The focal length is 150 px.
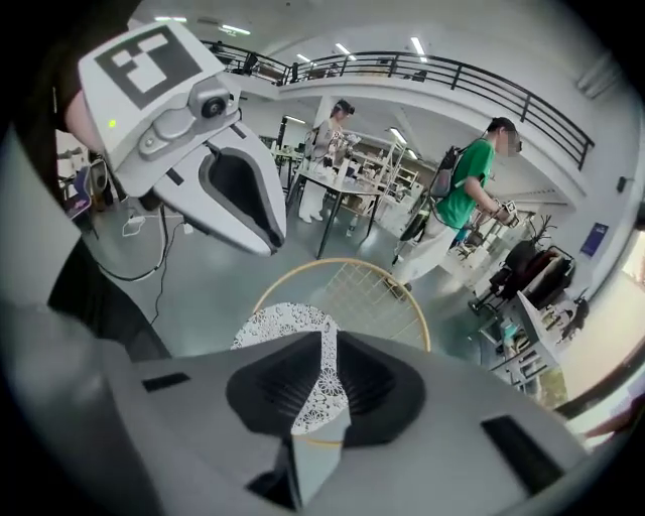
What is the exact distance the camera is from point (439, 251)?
42.39 inches

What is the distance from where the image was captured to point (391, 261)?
2.10 meters

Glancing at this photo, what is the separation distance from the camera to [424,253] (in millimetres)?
1131

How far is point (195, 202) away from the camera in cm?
9.6

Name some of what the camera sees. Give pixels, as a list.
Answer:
- railed mezzanine [455,72]
